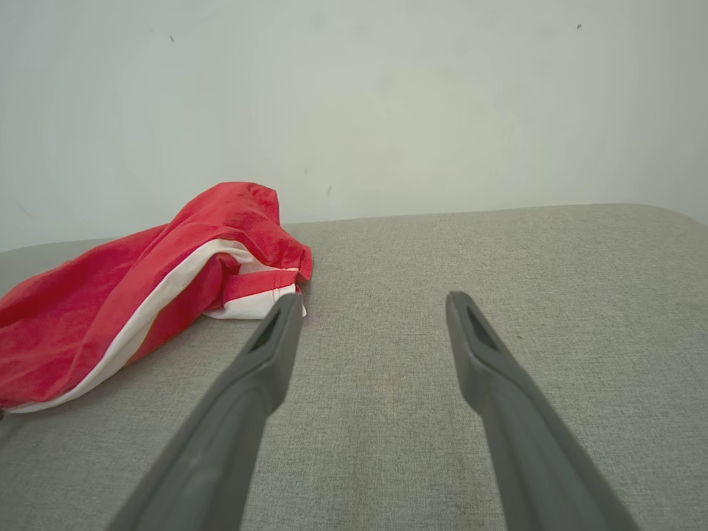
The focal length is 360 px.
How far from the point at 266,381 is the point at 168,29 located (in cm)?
59.8

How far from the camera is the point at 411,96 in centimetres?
51.3

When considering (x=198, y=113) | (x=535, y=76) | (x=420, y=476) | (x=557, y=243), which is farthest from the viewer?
(x=198, y=113)

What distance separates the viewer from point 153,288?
0.830ft

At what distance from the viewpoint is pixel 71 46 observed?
53.2 centimetres

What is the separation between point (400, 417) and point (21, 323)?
27.7cm

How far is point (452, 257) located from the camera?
33.9cm

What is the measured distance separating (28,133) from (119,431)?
62.1cm

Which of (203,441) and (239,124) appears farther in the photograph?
(239,124)

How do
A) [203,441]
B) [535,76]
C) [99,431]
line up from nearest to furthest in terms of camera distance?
1. [203,441]
2. [99,431]
3. [535,76]

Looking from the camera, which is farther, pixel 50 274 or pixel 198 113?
pixel 198 113

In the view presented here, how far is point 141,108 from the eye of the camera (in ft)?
1.852

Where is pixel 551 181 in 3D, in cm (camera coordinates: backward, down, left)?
(-54.7, -13.4, -31.1)

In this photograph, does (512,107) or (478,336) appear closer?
(478,336)

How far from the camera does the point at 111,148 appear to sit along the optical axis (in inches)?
23.72

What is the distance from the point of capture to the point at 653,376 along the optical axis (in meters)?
0.204

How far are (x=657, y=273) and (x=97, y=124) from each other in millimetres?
758

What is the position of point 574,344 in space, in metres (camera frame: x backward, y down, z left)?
(-0.233, 0.053, -0.149)

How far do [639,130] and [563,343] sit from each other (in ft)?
1.507

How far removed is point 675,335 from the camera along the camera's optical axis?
0.227 meters

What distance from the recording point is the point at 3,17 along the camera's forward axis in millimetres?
520

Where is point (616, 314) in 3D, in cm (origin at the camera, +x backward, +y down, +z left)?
(-25.0, 3.6, -19.4)

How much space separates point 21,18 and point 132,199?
0.941ft
